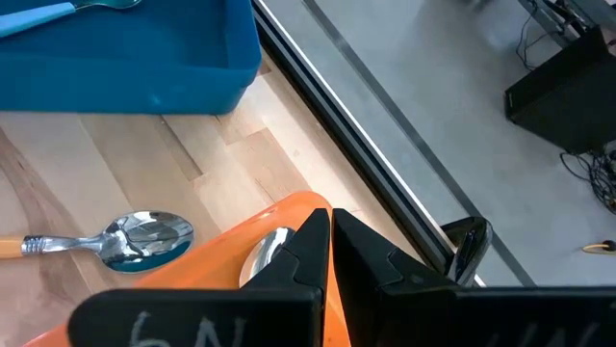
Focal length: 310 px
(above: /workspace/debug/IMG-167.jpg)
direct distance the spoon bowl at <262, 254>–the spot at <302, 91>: 176 mm
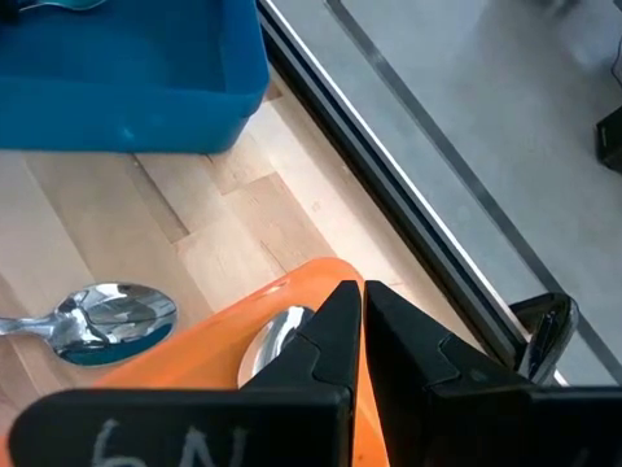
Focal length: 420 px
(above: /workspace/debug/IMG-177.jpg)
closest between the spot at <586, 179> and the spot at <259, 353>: the spot at <259, 353>
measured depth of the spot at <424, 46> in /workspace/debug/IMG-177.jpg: 1828 mm
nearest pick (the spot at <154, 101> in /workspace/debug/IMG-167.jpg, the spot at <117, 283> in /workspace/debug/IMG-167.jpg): the spot at <117, 283> in /workspace/debug/IMG-167.jpg
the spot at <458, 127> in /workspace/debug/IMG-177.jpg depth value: 1670 mm
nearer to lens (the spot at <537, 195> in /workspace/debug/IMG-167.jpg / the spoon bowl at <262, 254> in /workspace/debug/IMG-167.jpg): the spoon bowl at <262, 254> in /workspace/debug/IMG-167.jpg
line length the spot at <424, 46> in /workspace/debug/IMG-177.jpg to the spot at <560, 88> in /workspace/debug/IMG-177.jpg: 783 mm
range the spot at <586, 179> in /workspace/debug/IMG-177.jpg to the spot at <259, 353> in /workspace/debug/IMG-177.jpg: 2036 mm
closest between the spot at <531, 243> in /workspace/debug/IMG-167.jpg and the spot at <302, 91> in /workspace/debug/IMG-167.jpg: the spot at <302, 91> in /workspace/debug/IMG-167.jpg
